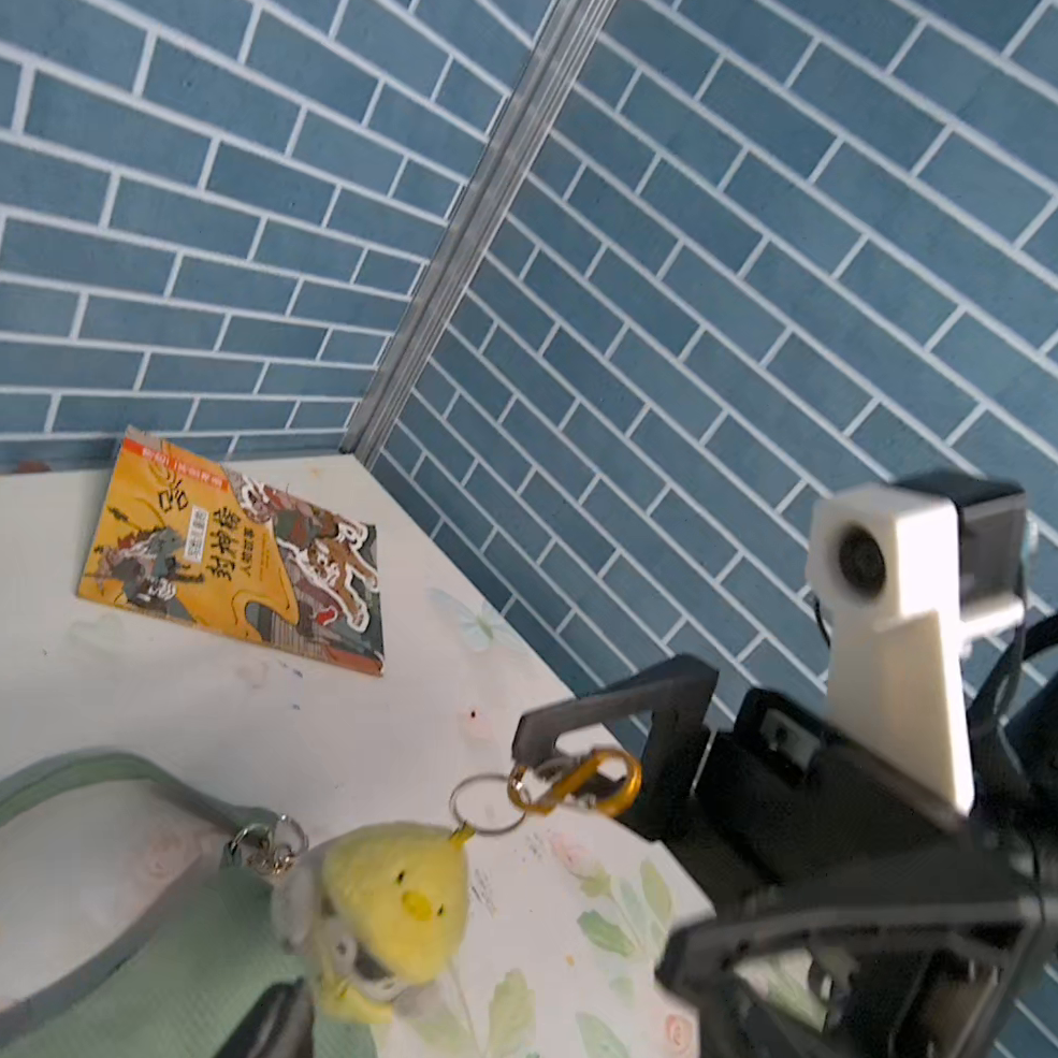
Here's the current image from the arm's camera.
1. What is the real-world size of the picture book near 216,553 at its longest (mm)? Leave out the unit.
224
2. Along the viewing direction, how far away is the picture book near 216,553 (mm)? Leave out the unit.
565
